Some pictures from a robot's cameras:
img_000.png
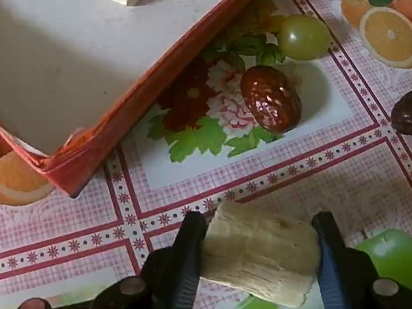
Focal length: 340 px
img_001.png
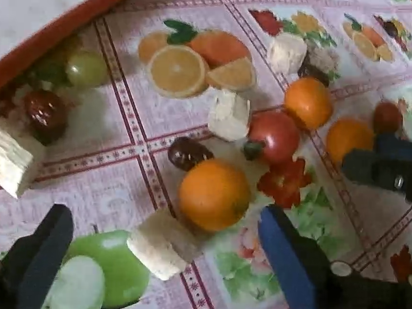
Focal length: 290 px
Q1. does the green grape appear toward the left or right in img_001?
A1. left

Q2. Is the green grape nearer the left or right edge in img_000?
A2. right

